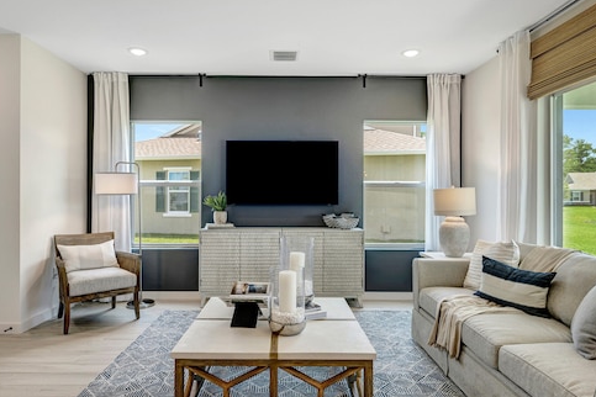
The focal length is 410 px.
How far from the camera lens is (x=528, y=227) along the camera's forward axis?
3.49 meters

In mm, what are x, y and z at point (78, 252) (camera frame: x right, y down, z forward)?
(-2129, 518, 3918)

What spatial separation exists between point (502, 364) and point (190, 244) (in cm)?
365

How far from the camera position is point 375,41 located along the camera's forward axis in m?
3.73

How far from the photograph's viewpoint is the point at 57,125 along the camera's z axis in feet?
13.5

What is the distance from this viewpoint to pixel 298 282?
232 centimetres

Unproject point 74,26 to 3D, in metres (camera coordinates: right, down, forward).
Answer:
(-1.85, -1.43, 3.34)

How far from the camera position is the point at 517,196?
3579 mm

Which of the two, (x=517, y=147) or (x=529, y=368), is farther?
(x=517, y=147)

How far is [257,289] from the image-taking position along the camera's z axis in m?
2.75

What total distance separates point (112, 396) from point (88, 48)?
312 centimetres

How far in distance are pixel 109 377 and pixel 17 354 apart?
0.97 meters

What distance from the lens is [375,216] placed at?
197 inches

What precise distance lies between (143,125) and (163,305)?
7.08 feet

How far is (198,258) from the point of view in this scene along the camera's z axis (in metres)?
4.83

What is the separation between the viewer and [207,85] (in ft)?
15.8

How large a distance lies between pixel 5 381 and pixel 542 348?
319cm

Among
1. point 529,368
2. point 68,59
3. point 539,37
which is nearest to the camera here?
point 529,368

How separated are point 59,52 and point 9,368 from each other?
288 cm

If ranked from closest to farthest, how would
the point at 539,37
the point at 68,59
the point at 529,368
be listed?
the point at 529,368 → the point at 539,37 → the point at 68,59

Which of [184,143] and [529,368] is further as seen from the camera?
[184,143]

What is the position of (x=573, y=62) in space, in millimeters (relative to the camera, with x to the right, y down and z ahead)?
(2017, -1003, 3059)
